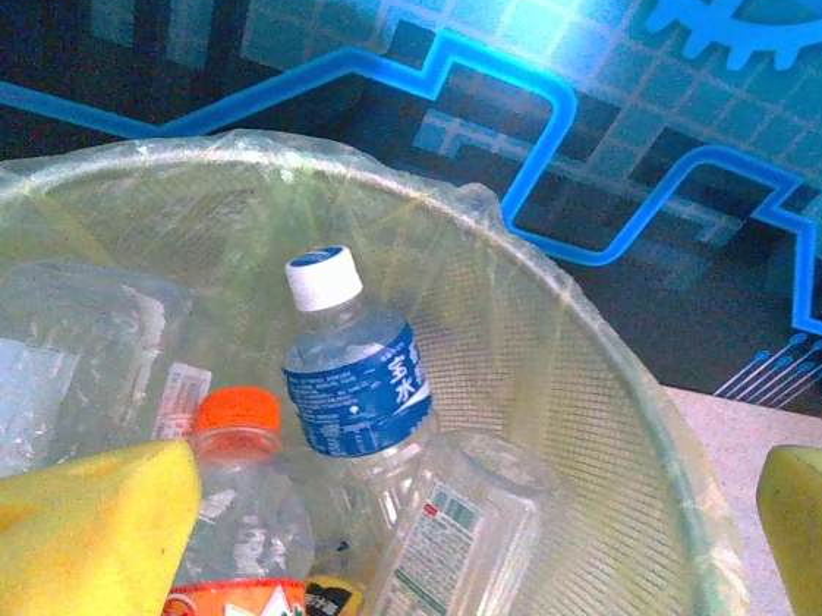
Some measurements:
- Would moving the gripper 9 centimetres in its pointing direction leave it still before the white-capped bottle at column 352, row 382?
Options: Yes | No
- Yes
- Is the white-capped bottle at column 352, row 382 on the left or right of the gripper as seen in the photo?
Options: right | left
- left
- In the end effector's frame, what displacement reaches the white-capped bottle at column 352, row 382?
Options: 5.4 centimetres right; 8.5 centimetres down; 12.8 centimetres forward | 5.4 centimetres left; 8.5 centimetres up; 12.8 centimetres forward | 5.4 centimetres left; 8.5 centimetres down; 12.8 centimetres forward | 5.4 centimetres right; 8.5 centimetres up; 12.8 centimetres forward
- 5.4 centimetres left; 8.5 centimetres down; 12.8 centimetres forward
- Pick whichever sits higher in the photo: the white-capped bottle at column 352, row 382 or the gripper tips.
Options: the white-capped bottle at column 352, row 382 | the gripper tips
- the white-capped bottle at column 352, row 382
